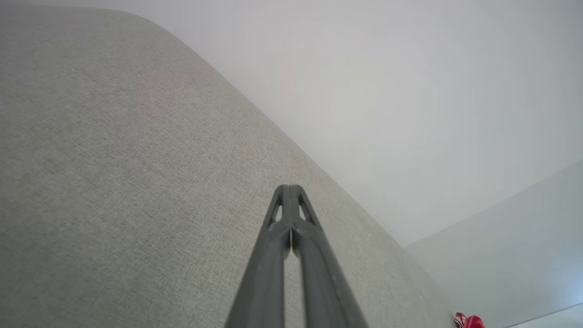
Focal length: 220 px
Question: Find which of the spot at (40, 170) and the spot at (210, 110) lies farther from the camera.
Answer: The spot at (210, 110) is deeper.

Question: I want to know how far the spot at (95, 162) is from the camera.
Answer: It's 169 mm away.

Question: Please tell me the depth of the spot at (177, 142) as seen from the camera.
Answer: The depth is 237 mm.

